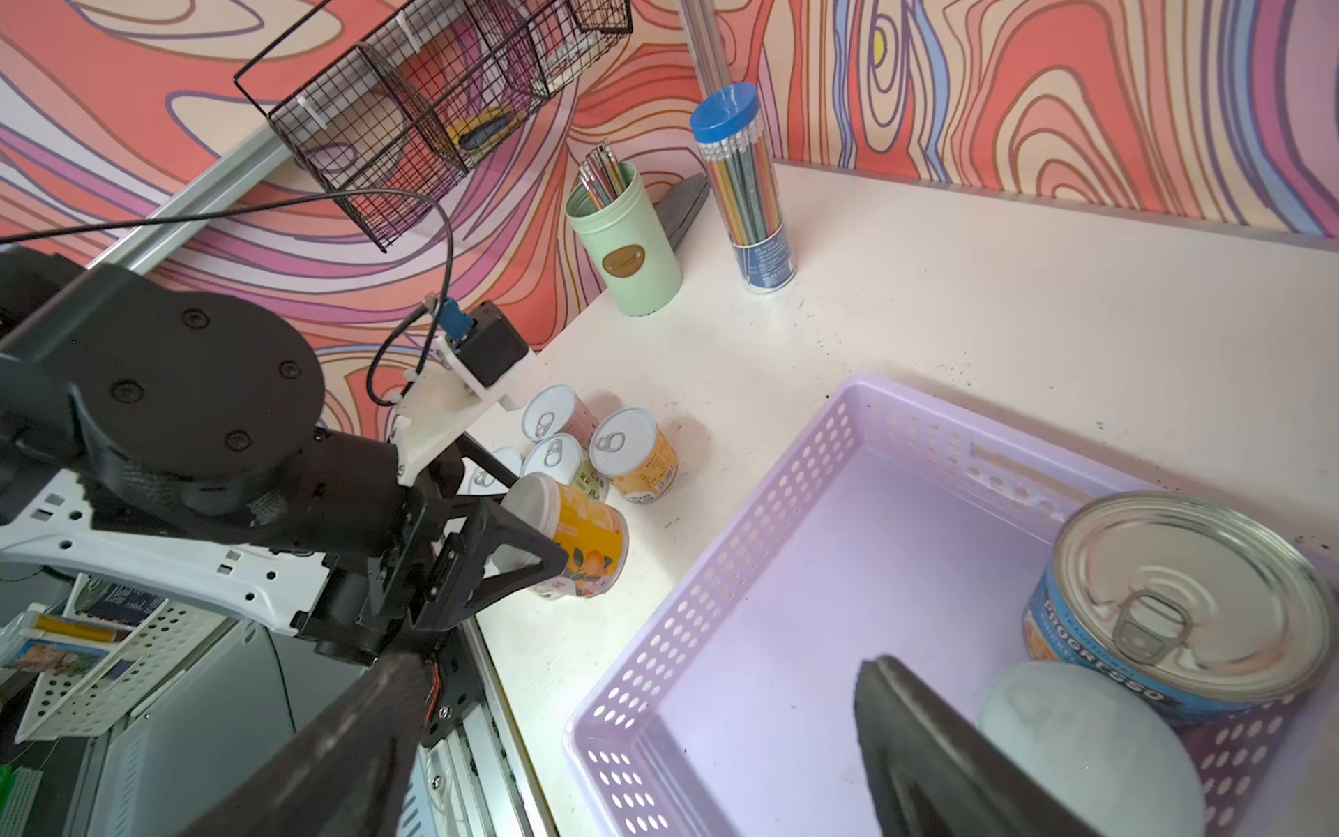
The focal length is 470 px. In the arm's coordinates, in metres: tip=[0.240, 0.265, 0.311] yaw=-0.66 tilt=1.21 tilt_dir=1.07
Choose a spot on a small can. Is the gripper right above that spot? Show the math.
Small can: pixel (1086, 753)
Where the gripper would land: (825, 801)
Offset right in the image ≈ 0.127 m
Offset up in the image ≈ 0.010 m
Image right, in the arm's axes = (cos(yaw), sin(yaw)) = (cos(-0.66), sin(-0.66)) = (0.790, -0.613)
Image up, in the arm's axes = (-sin(yaw), cos(yaw)) = (0.613, 0.790)
Move = offset right × image right + offset up × image up = 0.127 × (0.790, -0.613) + 0.010 × (0.613, 0.790) = (0.106, -0.070) m
New position = tip + move = (0.240, 0.265) + (0.106, -0.070) = (0.346, 0.195) m
Length of the move = √(0.106² + (-0.070)²) = 0.127 m
Lined up (within 0.02 m)? 0.127 ≥ 0.02, so no
